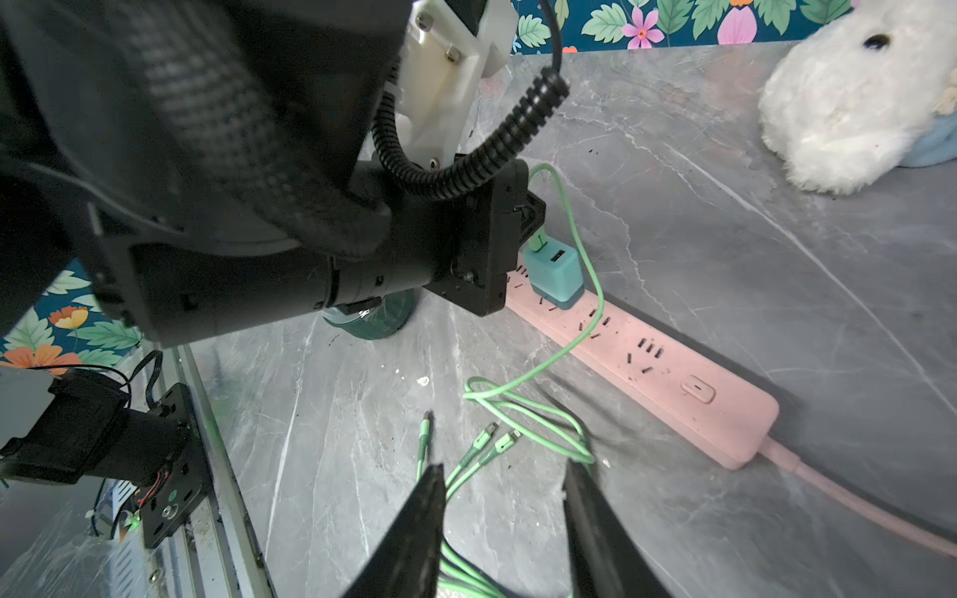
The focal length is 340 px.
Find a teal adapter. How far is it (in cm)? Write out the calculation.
Pixel: (553, 262)
Edge pixels: (539, 294), (569, 245)
Size in pixels = √((569 - 539)² + (294 - 245)²) = 57 px
True size ≈ 4.0 cm
Depth = focal length · true size / size in pixels = 340 · 4.0 / 57 = 23.9 cm
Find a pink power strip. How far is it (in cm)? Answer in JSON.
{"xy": [713, 407], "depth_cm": 19.9}
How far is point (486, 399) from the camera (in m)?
0.290
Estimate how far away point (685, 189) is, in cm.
32.4
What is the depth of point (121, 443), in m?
0.361
